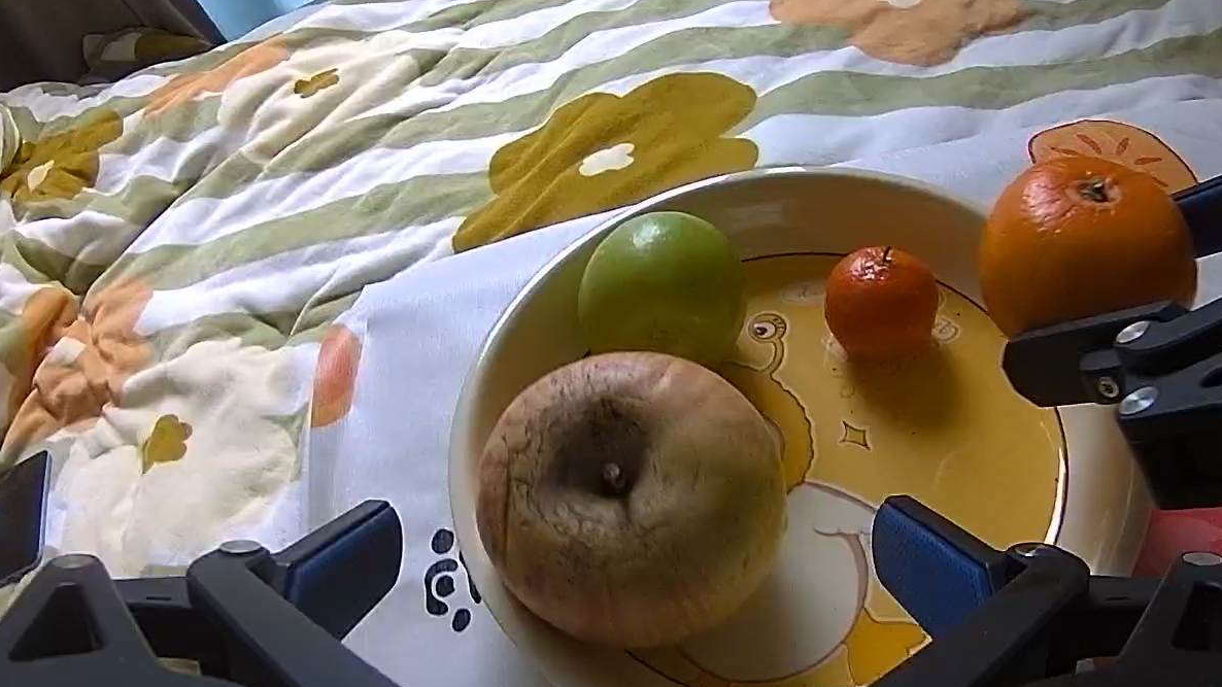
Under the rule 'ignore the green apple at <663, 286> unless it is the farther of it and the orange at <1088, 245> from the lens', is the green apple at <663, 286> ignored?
no
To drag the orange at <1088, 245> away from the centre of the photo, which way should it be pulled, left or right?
right
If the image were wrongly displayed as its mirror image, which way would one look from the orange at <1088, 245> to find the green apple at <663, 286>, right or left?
right
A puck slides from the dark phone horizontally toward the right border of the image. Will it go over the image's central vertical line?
yes
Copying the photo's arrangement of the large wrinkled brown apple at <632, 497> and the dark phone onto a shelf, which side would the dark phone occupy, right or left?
left
